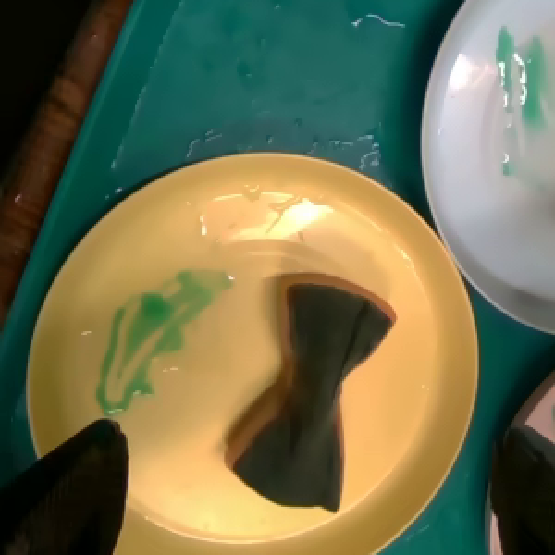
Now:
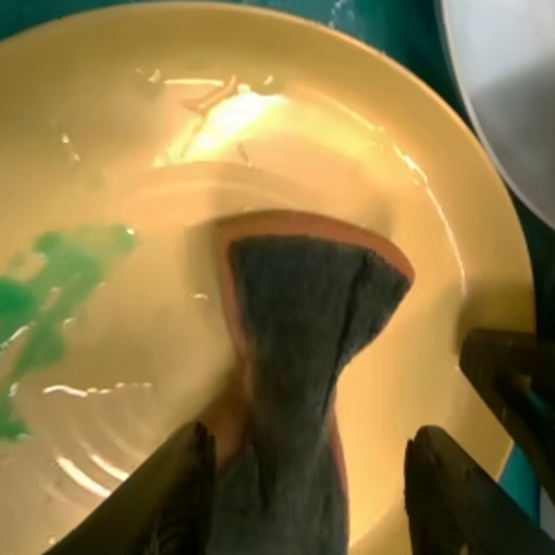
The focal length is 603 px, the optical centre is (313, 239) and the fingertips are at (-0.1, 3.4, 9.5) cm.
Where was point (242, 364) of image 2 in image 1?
[287, 366]
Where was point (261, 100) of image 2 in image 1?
[315, 208]
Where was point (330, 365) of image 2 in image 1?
[339, 366]
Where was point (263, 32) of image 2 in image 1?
[318, 170]
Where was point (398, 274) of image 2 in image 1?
[384, 316]
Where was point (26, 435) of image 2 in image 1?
[151, 394]
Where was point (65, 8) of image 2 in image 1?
[212, 148]
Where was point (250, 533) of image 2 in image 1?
[281, 465]
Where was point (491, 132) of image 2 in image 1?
[456, 241]
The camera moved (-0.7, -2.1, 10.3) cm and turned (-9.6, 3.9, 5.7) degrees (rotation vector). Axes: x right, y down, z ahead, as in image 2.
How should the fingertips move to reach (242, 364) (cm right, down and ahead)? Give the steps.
Same point in image 1: (287, 366)
Lens distortion: small
Without the rotation = (287, 366) rotated by (9.6, -3.9, -5.7) degrees = (254, 268)
Shift in y = 268 - 364 = -96 px
Pixels from centre = 268 - 239 = 29 px
Depth = (focal length * move down - pixels from centre * move ahead) / shift = (603 * (-2.1) - 29 * 10.3) / (-96) = (-1266.3 - 298.7) / (-96) = -1565 / (-96) = 16.3 cm
Right of the camera = (x - centre x) * depth / focal length = (242 - 313) * 16.3 / 603 = -1.9 cm
Down from the camera = (y - centre y) * depth / focal length = (364 - 239) * 16.3 / 603 = 3.4 cm
From the fingertips = (right, down, depth) - fingertips = (-1.9, 3.4, 16.3) - (-0.1, 3.4, 9.5) = (-1.8, 0.0, 6.8) cm
If I closed now, would that point be between the fingertips? no
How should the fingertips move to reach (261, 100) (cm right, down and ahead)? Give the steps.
Same point in image 1: (315, 208)
Lens distortion: small
Without the rotation = (315, 208) rotated by (9.6, -3.9, -5.7) degrees = (265, 107)
Shift in y = 107 - 100 = 7 px, too small to triangulate
Depth by eye ≈ 15.5 cm
Right of the camera = (x - centre x) * depth / focal length = (261 - 313) * 15.5 / 603 = -1.3 cm
Down from the camera = (y - centre y) * depth / focal length = (100 - 239) * 15.5 / 603 = -3.6 cm
From the fingertips = (right, down, depth) - fingertips = (-1.3, -3.6, 15.5) - (-0.1, 3.4, 9.5) = (-1.2, -7.0, 6.0) cm
If I closed now, would that point be between the fingertips? no
